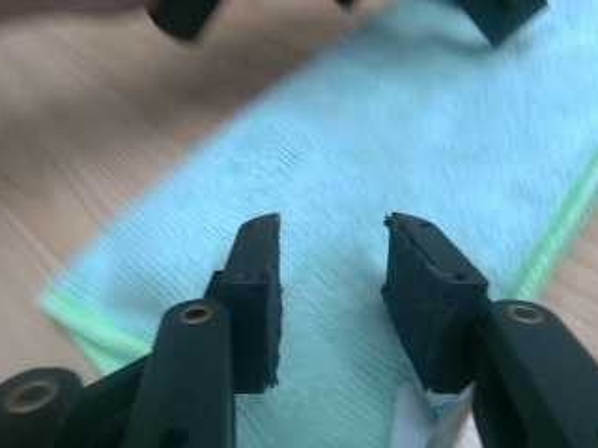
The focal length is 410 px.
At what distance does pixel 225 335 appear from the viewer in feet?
0.212

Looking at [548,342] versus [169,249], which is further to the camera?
[169,249]

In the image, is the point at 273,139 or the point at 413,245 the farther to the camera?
the point at 273,139

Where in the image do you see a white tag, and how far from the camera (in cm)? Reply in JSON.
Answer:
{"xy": [428, 424], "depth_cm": 8.5}

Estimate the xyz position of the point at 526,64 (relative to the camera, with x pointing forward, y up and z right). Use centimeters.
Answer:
(17.5, 6.9, 9.9)

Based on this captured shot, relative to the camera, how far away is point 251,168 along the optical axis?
0.161 meters

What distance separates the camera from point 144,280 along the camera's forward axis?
13.9 cm

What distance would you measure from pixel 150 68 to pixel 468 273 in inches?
7.72

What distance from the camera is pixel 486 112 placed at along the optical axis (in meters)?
0.162

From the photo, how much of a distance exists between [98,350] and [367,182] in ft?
0.350

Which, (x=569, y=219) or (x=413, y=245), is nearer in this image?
(x=413, y=245)

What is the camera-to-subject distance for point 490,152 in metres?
0.151

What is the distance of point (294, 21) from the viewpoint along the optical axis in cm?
21.7

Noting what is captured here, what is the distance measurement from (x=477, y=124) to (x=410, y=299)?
105 millimetres

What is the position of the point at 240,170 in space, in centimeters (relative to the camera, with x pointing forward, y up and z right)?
(16.2, 2.1, -2.3)

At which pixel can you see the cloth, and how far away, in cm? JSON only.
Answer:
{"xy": [391, 140], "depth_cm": 16.1}

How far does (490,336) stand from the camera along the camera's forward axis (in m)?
0.065

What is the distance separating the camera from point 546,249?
126mm

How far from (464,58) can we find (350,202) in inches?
3.71
